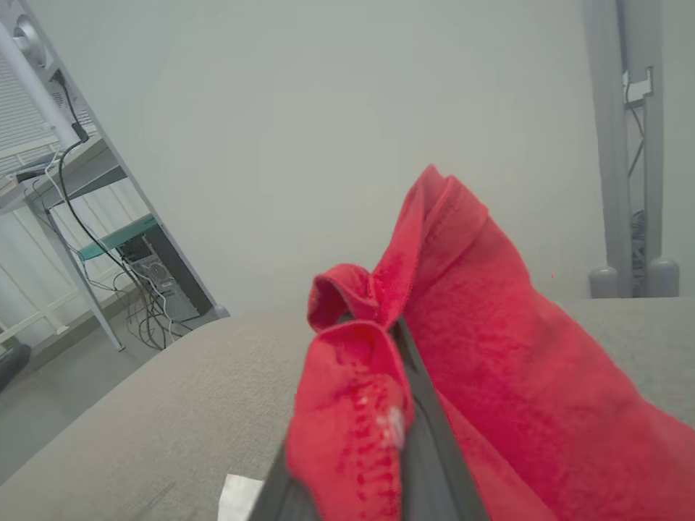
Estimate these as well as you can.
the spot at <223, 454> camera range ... 29.5 cm
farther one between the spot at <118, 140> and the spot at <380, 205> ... The spot at <118, 140>
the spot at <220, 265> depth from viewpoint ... 100.0 cm
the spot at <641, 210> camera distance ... 48.0 cm
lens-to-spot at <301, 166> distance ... 71.8 cm
